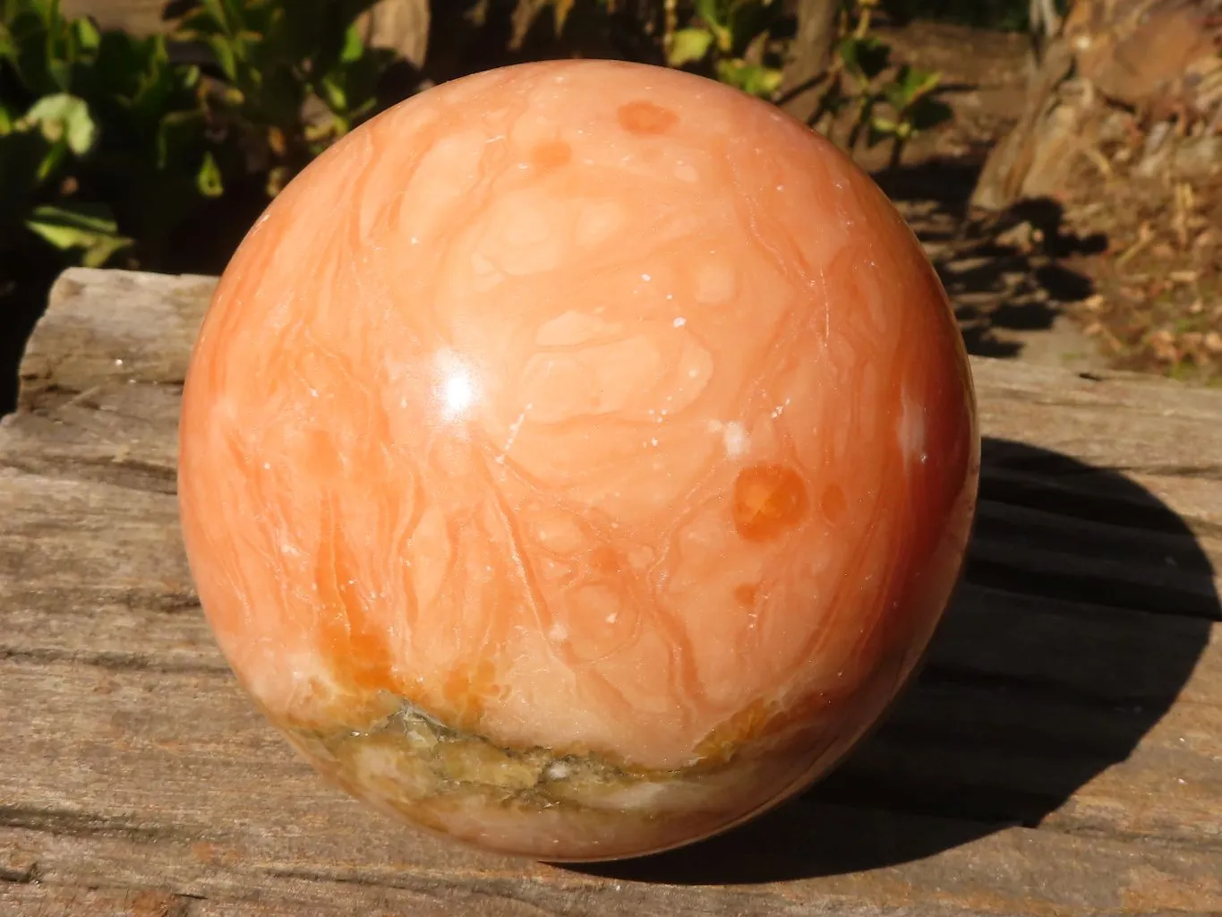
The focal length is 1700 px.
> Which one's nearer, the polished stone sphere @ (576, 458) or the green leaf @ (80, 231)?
polished stone sphere
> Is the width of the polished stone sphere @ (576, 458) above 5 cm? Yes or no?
Yes.
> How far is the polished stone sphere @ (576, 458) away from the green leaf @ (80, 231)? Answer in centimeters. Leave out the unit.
25.3
